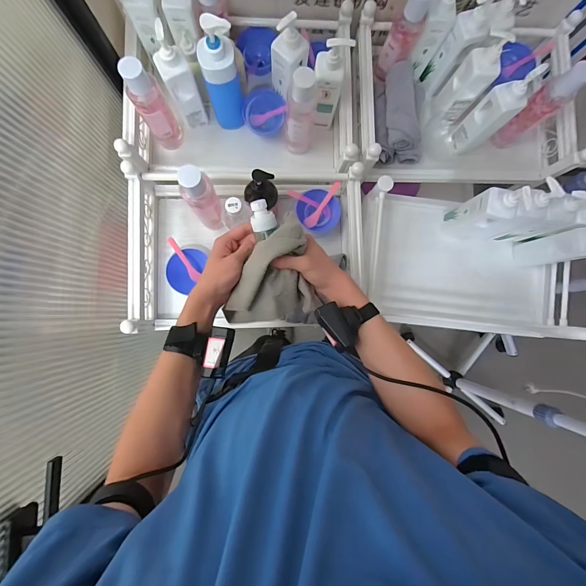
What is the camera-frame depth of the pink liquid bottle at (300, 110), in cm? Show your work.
Edges: (306, 66), (295, 154)
Actual size parallel to the image plane ≈ 18.9 cm
Apparent size = √((306 - 295)² + (154 - 66)²) = 89 px
Focal length ≈ 310 px
Depth = focal length · actual size / apparent size = 310 · 18.9 / 89 = 65.8 cm
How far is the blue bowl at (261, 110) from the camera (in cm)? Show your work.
Edges: (264, 87), (264, 137)
Actual size parallel to the image plane ≈ 11.9 cm
Apparent size = 137 - 87 = 50 px
Depth = focal length · actual size / apparent size = 310 · 11.9 / 50 = 73.8 cm
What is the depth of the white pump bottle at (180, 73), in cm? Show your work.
Edges: (154, 20), (206, 124)
Actual size parallel to the image plane ≈ 23.9 cm
Apparent size = √((206 - 154)² + (124 - 20)²) = 116 px
Depth = focal length · actual size / apparent size = 310 · 23.9 / 116 = 63.9 cm
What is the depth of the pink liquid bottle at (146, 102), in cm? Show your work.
Edges: (124, 56), (177, 148)
Actual size parallel to the image plane ≈ 22.1 cm
Apparent size = √((177 - 124)² + (148 - 56)²) = 106 px
Depth = focal length · actual size / apparent size = 310 · 22.1 / 106 = 64.6 cm
